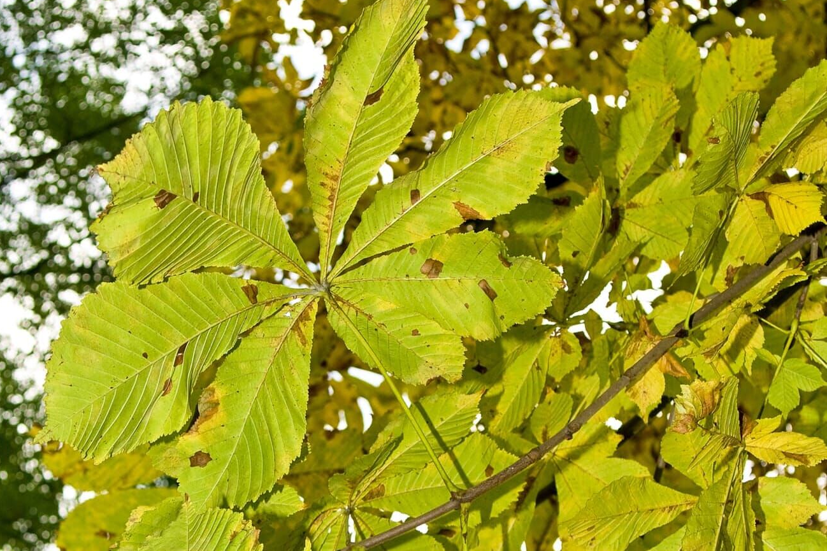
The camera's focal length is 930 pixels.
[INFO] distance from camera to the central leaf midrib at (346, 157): 52.1 centimeters
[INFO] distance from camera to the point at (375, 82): 50.4 centimeters
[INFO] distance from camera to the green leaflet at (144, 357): 50.0 centimeters
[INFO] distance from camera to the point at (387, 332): 54.9 centimeters
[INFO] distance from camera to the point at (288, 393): 52.8 centimeters
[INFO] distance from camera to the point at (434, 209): 53.1 centimeters
